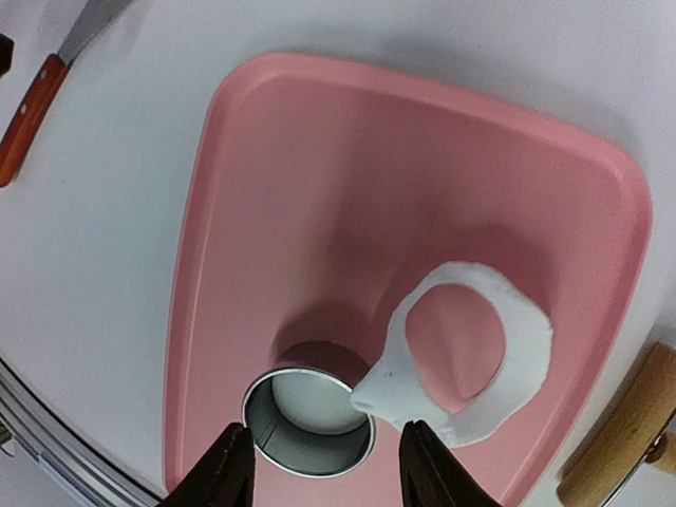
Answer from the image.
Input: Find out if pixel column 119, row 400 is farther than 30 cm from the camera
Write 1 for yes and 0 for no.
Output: 0
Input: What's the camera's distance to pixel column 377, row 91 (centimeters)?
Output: Somewhere near 15.5 cm.
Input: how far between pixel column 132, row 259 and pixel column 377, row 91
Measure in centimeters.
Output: Estimated: 16.6 cm.
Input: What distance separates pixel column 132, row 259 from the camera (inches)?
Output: The camera is 7.8 in from pixel column 132, row 259.
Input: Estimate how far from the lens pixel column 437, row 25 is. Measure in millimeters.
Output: Depth: 146 mm.
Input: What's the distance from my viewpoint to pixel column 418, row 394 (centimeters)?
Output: I'd estimate 14.2 cm.
